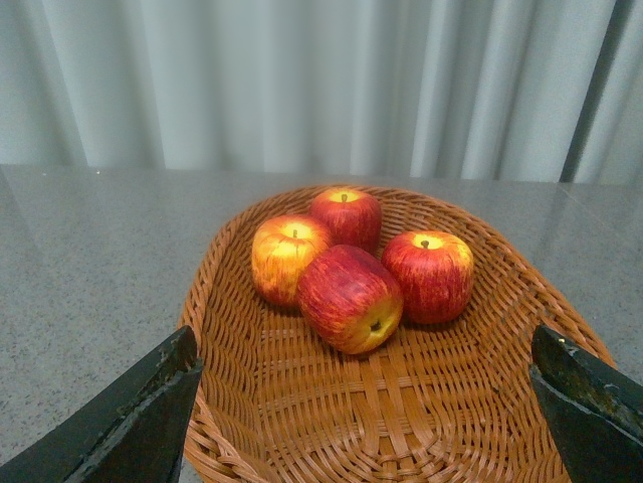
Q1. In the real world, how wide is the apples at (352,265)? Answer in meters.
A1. 0.073

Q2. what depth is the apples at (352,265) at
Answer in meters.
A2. 0.269

